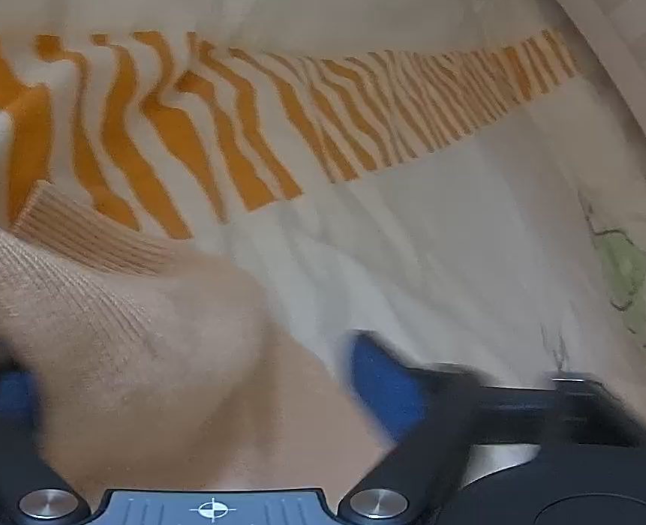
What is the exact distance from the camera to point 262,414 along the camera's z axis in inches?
6.72

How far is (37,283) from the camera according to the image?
4.09 inches

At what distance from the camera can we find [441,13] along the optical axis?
2.022ft

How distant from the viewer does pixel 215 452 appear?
14.9cm

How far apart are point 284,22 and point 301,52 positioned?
2.2 cm

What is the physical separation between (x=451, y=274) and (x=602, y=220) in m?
0.712

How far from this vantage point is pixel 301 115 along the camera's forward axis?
0.283 meters

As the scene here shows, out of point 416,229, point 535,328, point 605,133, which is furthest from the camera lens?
point 605,133

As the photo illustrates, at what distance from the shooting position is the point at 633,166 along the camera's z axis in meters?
0.935

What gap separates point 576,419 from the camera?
9.2 centimetres

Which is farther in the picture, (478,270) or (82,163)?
(478,270)

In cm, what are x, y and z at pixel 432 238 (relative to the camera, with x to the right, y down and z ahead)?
(6.9, -1.4, 34.3)

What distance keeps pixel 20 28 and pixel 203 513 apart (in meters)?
0.141

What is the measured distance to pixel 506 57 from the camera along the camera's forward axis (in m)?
0.853

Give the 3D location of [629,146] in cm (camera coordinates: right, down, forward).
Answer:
(60.3, -20.1, 94.4)

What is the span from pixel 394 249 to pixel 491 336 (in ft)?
0.350

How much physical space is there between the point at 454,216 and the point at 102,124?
0.283 meters

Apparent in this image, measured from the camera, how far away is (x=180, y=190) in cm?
18.5

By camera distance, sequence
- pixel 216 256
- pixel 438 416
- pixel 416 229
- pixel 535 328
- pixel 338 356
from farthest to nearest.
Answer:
pixel 535 328
pixel 416 229
pixel 338 356
pixel 216 256
pixel 438 416

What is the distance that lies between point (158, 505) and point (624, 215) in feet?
3.471

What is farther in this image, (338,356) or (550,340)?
(550,340)

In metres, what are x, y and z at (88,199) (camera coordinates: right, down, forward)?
(-0.067, -0.018, 0.149)

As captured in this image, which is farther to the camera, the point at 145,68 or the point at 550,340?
the point at 550,340
